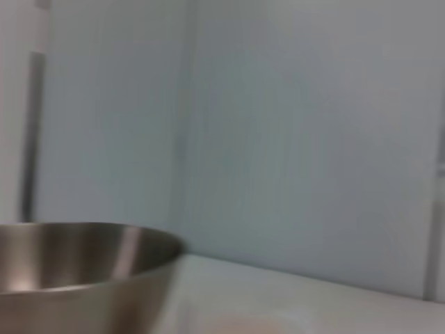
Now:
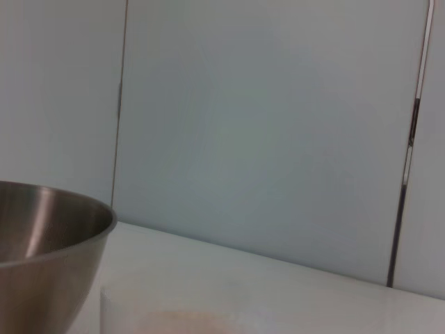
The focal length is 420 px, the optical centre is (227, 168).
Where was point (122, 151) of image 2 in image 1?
[198, 192]
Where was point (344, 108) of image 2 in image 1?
[397, 140]
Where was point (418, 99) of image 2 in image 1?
out of view
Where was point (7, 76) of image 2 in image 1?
[100, 134]
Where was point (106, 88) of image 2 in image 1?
[183, 139]
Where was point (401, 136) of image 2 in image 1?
out of view
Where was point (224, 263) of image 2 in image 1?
[296, 288]
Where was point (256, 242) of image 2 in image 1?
[325, 268]
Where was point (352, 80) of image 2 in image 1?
[402, 115]
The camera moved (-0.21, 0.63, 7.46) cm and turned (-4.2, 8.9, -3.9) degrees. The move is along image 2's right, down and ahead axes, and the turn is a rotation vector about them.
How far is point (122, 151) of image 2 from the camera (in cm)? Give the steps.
Match in image 1: (198, 192)
Lens distortion: small
Without the rotation = (198, 192) rotated by (4.2, -8.9, 3.9) degrees = (131, 157)
Shift in x = 131 − 122 = 9 px, too small to triangulate
Depth by eye ≈ 65.4 cm
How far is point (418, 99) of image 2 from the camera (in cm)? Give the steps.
Match in image 1: out of view, so can't triangulate
Depth by eye ≈ 47.5 cm
